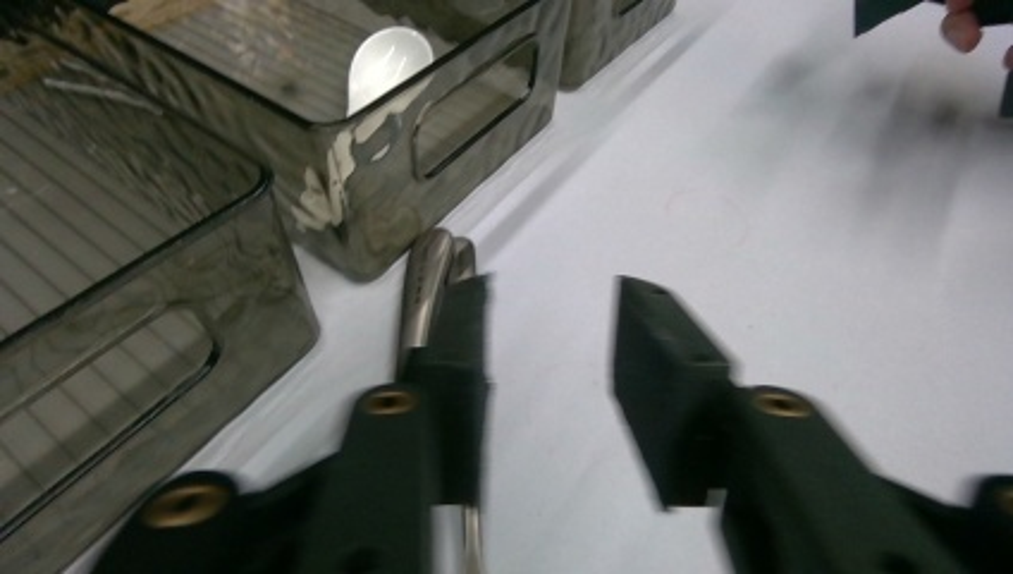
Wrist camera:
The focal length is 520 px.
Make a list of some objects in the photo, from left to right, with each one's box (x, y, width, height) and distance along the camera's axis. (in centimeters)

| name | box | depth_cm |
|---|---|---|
| clear gray plastic bin | [0, 38, 318, 536] | 12.2 |
| clear gray plastic bin | [33, 0, 536, 280] | 29.2 |
| white plastic spoon | [346, 26, 89, 91] | 27.8 |
| silver metal utensil | [397, 227, 88, 347] | 21.5 |

